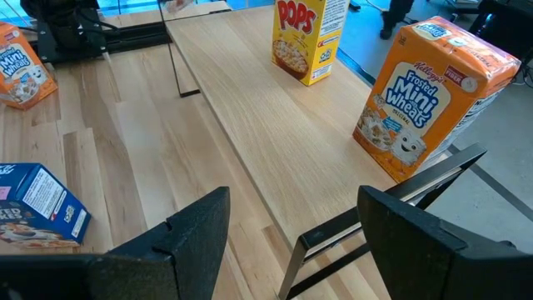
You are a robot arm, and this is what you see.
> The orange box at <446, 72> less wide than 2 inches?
No
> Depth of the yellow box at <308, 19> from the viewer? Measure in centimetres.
Approximately 28.3 centimetres.
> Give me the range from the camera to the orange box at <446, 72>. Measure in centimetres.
About 18.1 centimetres.
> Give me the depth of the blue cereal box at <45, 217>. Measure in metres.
Its depth is about 0.275 metres.
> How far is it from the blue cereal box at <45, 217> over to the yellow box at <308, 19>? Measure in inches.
I get 13.5 inches.
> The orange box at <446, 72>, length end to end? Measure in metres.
I make the orange box at <446, 72> about 0.126 metres.
